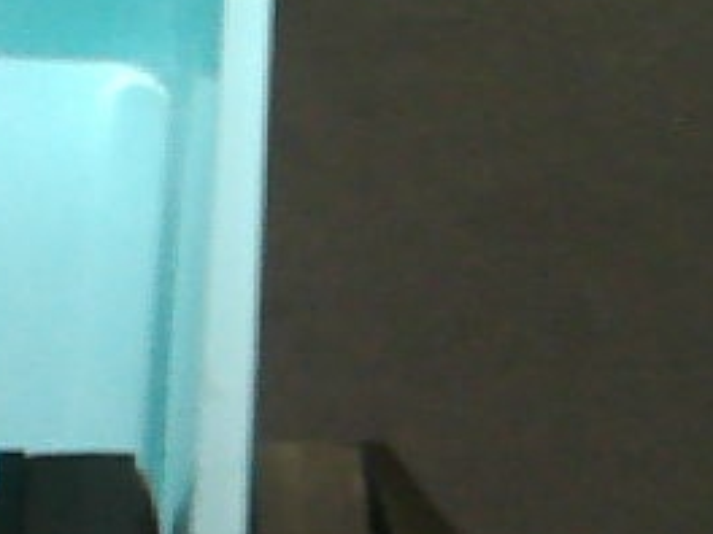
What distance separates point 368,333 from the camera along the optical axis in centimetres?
60.1

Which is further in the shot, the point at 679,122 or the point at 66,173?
the point at 679,122

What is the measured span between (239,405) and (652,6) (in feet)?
2.208

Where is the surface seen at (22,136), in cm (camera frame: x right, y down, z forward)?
(-5.8, -2.3, 23.0)

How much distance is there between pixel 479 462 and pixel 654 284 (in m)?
0.128

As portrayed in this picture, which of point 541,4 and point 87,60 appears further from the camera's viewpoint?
point 541,4

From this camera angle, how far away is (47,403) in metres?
0.215

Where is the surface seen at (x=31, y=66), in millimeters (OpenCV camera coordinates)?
(-58, -36, 236)

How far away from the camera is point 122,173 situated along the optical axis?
8.96 inches

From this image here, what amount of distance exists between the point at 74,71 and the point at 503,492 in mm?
362

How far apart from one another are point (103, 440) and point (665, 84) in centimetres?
54.9

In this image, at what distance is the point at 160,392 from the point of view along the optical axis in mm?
213

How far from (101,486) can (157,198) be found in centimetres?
12.2

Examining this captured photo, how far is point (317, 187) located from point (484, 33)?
0.144m

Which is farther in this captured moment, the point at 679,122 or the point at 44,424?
the point at 679,122

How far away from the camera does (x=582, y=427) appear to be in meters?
0.583

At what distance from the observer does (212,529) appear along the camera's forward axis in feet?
0.338

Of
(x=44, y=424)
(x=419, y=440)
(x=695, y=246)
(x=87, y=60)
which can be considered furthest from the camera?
(x=695, y=246)

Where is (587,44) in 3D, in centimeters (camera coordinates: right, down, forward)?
(12.0, -11.7, 72.6)

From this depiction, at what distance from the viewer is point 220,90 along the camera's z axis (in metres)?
0.132

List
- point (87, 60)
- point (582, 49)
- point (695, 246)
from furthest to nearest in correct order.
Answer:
point (582, 49) > point (695, 246) > point (87, 60)

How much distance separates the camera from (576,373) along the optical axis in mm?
598

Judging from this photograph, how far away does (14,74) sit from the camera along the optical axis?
235 mm
